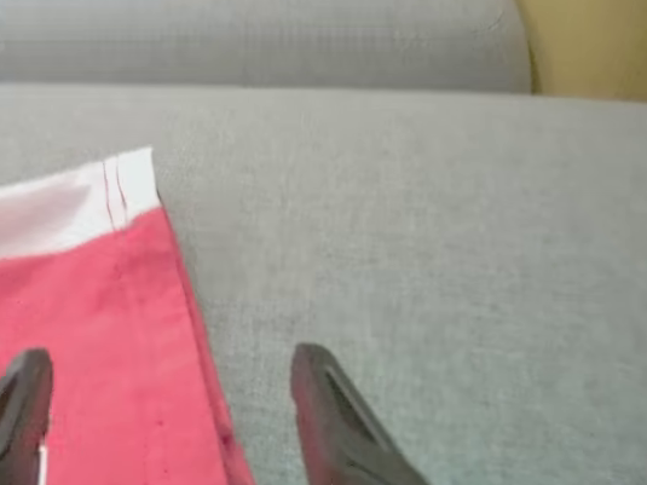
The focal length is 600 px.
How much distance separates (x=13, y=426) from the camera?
0.078 metres

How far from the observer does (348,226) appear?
0.225 m

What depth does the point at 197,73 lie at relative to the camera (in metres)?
0.478

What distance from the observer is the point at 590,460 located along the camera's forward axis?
16.2 cm

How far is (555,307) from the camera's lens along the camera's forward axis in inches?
7.94

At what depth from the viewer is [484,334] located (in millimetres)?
190

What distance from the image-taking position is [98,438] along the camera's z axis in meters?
0.132

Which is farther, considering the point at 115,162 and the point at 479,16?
the point at 479,16

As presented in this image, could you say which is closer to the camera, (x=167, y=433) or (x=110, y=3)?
(x=167, y=433)

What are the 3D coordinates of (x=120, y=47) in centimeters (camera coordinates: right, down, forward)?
(-16.0, -15.7, 47.2)

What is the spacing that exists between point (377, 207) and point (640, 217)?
0.297 feet

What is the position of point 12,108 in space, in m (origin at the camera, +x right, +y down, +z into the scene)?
(-0.162, -0.074, 0.297)

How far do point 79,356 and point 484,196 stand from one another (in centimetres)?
16.3

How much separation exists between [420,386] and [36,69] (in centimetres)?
43.4

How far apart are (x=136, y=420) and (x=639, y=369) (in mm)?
139

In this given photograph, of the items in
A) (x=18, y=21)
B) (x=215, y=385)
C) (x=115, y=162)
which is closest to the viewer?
(x=215, y=385)

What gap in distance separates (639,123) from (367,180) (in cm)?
14.1

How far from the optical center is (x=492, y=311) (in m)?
0.198

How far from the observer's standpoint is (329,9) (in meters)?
0.493

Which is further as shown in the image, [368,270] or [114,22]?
[114,22]

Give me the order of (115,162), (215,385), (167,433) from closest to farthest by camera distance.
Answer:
(167,433)
(215,385)
(115,162)

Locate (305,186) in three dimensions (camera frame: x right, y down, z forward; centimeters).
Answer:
(-0.8, -2.2, 24.4)

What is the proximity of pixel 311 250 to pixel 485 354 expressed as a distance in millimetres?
64
